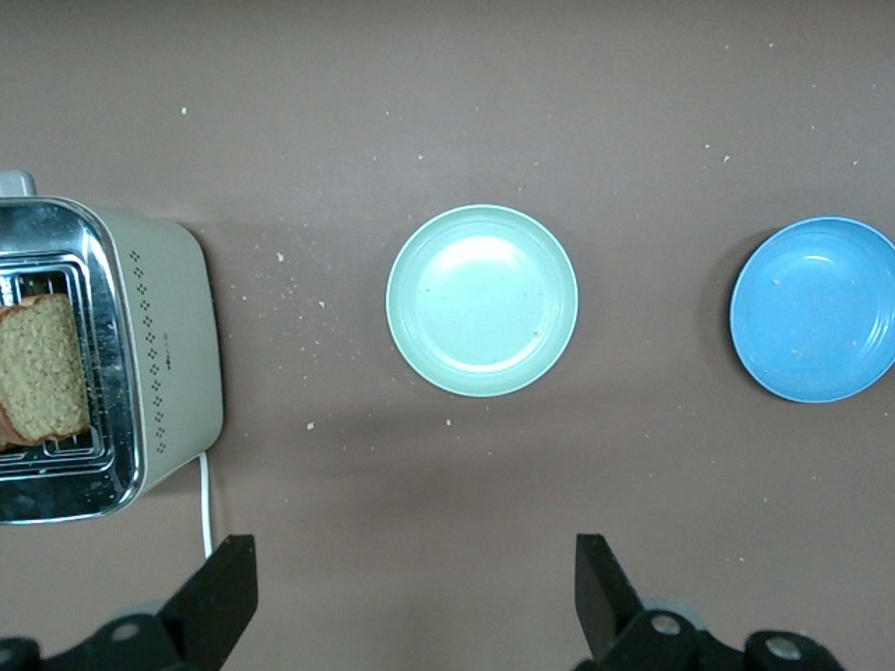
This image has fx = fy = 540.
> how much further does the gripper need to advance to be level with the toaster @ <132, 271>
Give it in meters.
0.269 m
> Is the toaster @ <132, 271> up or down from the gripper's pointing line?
up
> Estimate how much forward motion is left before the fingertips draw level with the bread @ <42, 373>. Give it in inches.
9.0 in
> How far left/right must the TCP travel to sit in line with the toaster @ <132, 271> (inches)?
left: 9.5 in
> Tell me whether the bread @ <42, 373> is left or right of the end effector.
left
